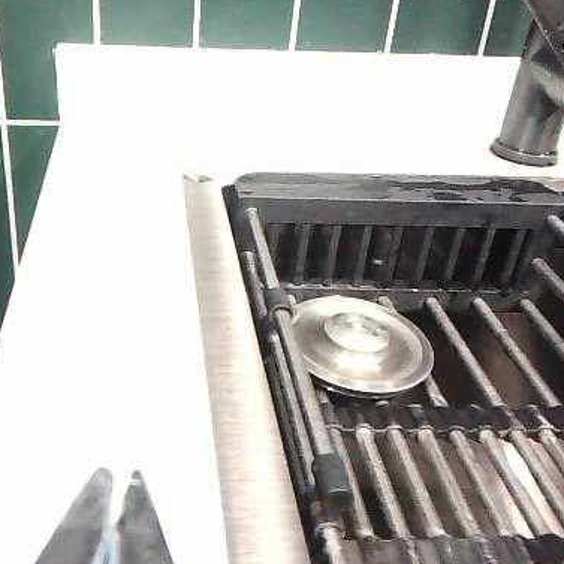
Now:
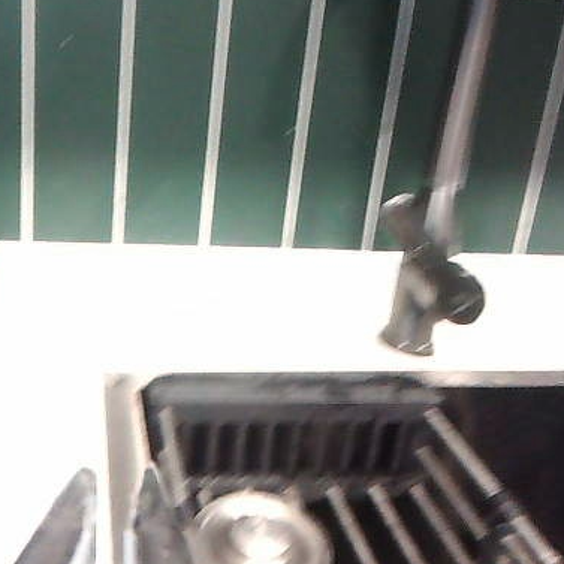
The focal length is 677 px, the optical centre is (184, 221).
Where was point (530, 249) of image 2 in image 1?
out of view
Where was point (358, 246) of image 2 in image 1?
[470, 51]
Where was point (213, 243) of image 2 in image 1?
[301, 47]
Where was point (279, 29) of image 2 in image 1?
out of view
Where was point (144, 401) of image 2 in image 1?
[227, 199]
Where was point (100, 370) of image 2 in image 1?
[181, 172]
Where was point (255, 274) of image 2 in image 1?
[350, 80]
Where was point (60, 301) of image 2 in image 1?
[136, 111]
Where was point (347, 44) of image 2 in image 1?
out of view
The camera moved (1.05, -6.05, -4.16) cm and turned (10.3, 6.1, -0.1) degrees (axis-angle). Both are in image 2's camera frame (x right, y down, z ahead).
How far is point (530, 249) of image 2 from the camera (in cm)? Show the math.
Same point in image 1: out of view, so can't triangulate
Estimated depth ≈ 66.1 cm
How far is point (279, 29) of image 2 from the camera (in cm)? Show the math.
Same point in image 1: out of view, so can't triangulate
Estimated depth ≈ 56.0 cm
